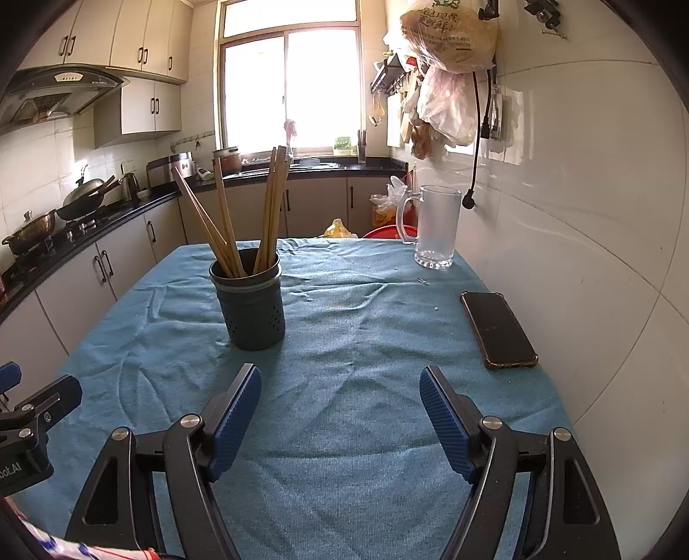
- what depth is pixel 406,127 at
Give it in metres. A rough figure will do. Reply in plain English.
- Pixel 406,127 has a depth from the camera of 0.90 m.
- What's the range from the camera to pixel 367,315? Give it in metres. A rough figure will do. Reply in plain English.
- Relative to the camera, pixel 367,315 sits at a depth of 0.36 m.
- In this image, which is closer: pixel 249,137 or pixel 458,356? Reply in plain English.
- Of pixel 249,137 and pixel 458,356, the camera is closer to pixel 458,356.
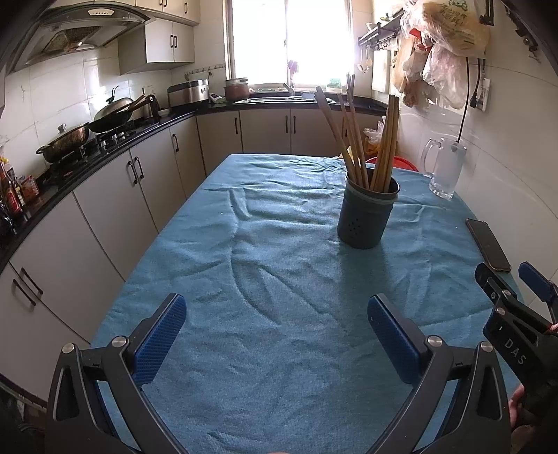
- what depth is pixel 240,320 at
Give it in metres. A rough figure will do. Reply in plain English.
- Pixel 240,320 has a depth from the camera of 0.23 m.
- What's the range from the camera to pixel 221,125? Give it in metres. A rough figure will do. Reply in plain English.
- Relative to the camera, pixel 221,125 sits at a depth of 1.44 m.
- In this image, which is closer: pixel 207,298 or pixel 397,220? Reply in plain English.
- Of pixel 207,298 and pixel 397,220, the camera is closer to pixel 207,298.
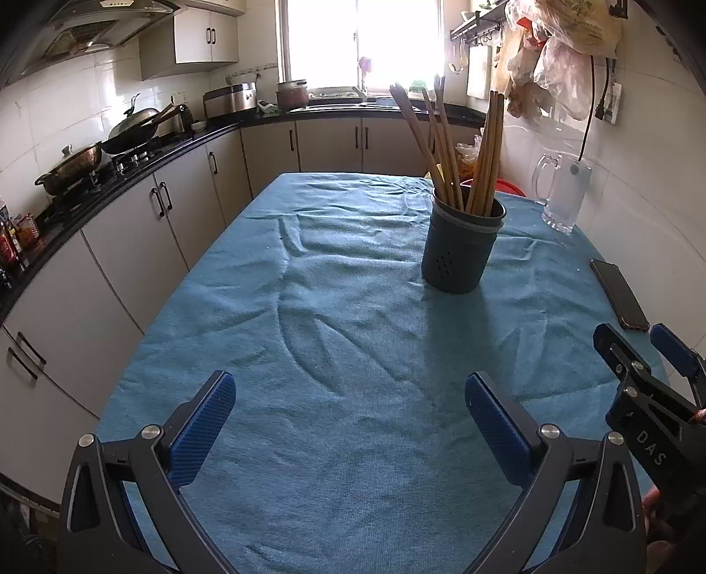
- what depth is pixel 208,175 at
Give it in metres. A rough figure will do. Reply in plain English.
- Pixel 208,175 has a depth from the camera of 1.14 m.
- What's the range from the camera to pixel 238,115? Give it in metres. A rough figure will do. Reply in plain English.
- Relative to the camera, pixel 238,115 sits at a depth of 1.27 m.
- In this image, which is closer: pixel 225,212 or pixel 362,196? Reply in plain English.
- Of pixel 225,212 and pixel 362,196, the camera is closer to pixel 362,196.
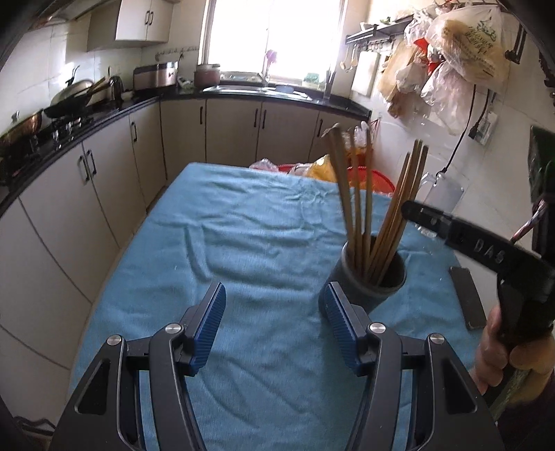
- what depth is pixel 233,191 at
Give it in metres. A rough figure will do. Reply in plain English.
- Pixel 233,191 has a depth from the camera of 0.44 m.
- What's the range from the camera to pixel 384,101? Give it in metres. A rough figure will do. Reply in plain English.
- Relative to the camera, pixel 384,101 sits at a depth of 0.87 m.
- In this image, which is closer: pixel 368,335 or pixel 129,139? Reply in plain English.
- Of pixel 368,335 and pixel 129,139, the camera is closer to pixel 368,335.
